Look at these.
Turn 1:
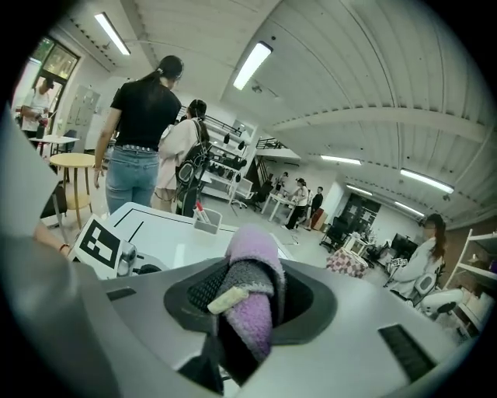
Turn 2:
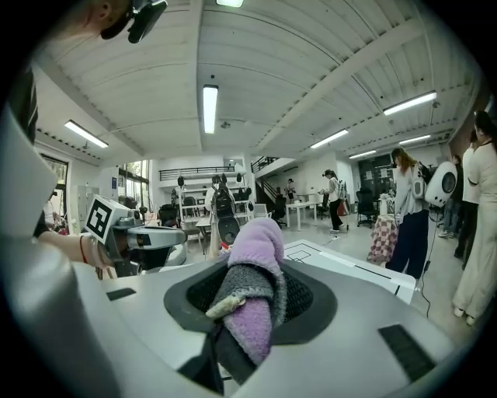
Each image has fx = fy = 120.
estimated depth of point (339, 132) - 225 cm
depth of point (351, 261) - 36 cm
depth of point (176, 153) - 328 cm
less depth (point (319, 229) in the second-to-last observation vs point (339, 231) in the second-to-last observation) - point (339, 231) in the second-to-last observation
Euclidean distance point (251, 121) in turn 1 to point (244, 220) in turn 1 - 312 cm
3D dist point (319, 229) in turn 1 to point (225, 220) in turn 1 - 461 cm
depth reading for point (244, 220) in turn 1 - 287 cm
